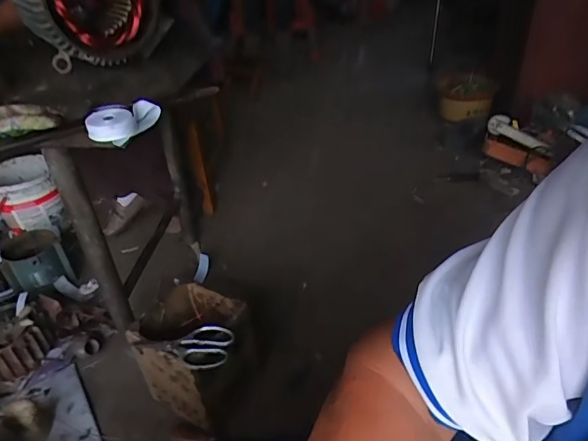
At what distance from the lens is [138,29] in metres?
1.033

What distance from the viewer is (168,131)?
1.273 metres

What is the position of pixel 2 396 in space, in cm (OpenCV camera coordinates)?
(-72.7, 43.7, 110.3)

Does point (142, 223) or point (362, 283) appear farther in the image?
point (362, 283)

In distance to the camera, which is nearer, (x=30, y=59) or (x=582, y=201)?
(x=582, y=201)

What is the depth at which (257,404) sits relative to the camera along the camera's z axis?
0.955m

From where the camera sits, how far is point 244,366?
3.124 feet

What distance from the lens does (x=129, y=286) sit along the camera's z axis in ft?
4.294

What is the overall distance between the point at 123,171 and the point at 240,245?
652mm

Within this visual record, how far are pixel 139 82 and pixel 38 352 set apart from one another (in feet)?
2.441

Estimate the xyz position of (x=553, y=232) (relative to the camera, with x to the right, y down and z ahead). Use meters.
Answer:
(0.131, 0.006, 0.223)

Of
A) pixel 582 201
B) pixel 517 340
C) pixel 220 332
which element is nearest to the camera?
pixel 582 201

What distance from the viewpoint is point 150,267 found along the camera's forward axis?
1.412m

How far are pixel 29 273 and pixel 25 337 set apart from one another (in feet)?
0.988

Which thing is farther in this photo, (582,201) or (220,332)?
(220,332)

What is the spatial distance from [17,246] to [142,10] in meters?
0.877

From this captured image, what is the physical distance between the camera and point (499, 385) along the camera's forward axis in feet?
0.825

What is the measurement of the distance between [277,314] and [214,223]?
0.536 metres

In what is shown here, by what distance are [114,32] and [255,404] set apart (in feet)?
2.985

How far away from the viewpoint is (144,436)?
38.85 inches

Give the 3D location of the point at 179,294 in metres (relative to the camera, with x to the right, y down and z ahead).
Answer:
(-0.265, 0.171, 1.024)

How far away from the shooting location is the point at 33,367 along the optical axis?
1.143 meters

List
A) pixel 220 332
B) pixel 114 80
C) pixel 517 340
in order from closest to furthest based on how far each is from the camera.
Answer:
1. pixel 517 340
2. pixel 220 332
3. pixel 114 80
